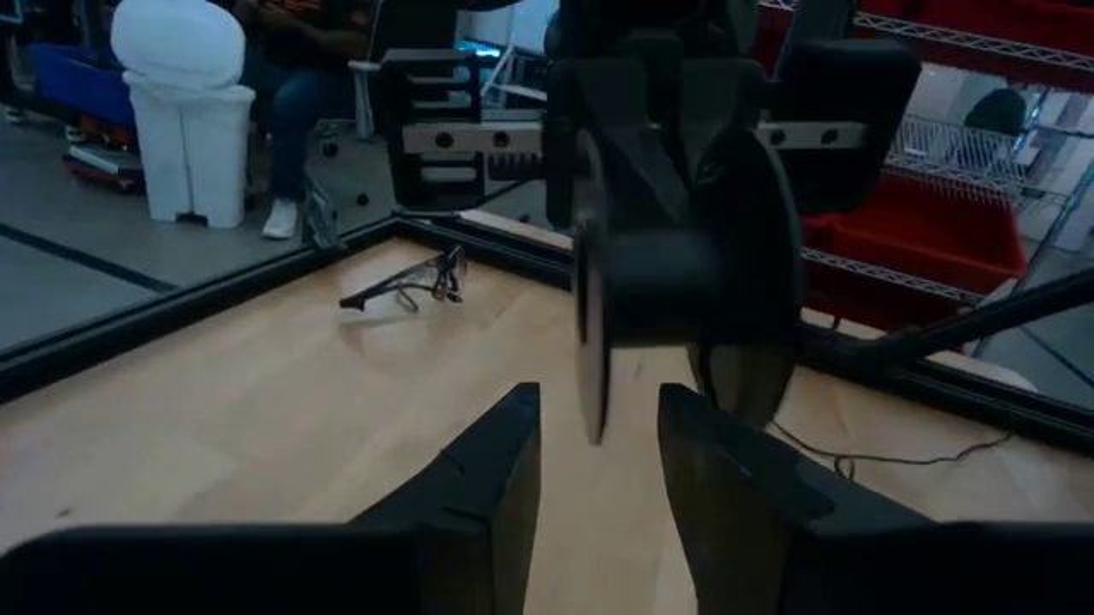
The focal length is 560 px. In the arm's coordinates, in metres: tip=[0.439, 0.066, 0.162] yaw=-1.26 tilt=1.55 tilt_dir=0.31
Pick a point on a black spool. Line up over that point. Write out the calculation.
Black spool: pixel (684, 282)
Spot straight below the gripper: below the picture
Offset right in the picture ≈ 0.012 m
Offset up in the picture ≈ 0.014 m
Picture right, in the arm's axes = (cos(yaw), sin(yaw)) = (cos(-1.26), sin(-1.26)) = (0.306, -0.952)
Picture up, in the arm's axes = (-sin(yaw), cos(yaw)) = (0.952, 0.306)
Move = offset right * picture right + offset up * picture up = 0.012 * (0.306, -0.952) + 0.014 * (0.952, 0.306) = (0.017, -0.007) m
Goal = tip + move = (0.439, 0.066) + (0.017, -0.007) = (0.456, 0.059) m
Distance to move = sqrt(0.017^2 + (-0.007)^2) = 0.018 m
Lined up already (within 0.02 m)? 0.018 < 0.02, so yes
